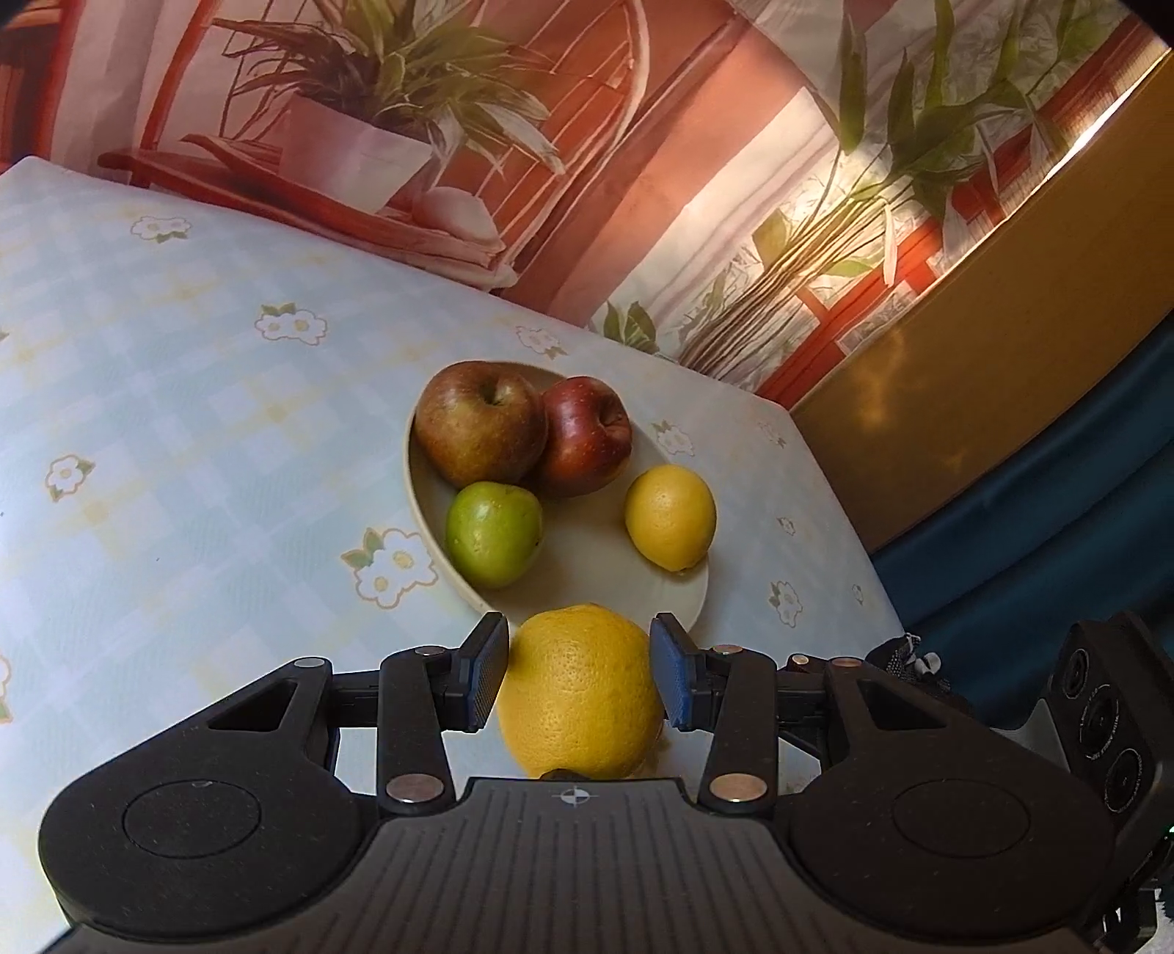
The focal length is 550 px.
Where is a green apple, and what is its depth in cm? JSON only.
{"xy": [495, 521], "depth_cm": 23.4}
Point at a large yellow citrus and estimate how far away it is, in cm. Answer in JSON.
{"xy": [670, 511], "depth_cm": 30.8}
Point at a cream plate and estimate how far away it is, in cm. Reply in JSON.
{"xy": [588, 561], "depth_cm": 30.8}
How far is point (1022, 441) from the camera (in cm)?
66.8
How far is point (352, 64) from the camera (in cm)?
31.4
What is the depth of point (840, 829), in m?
0.049
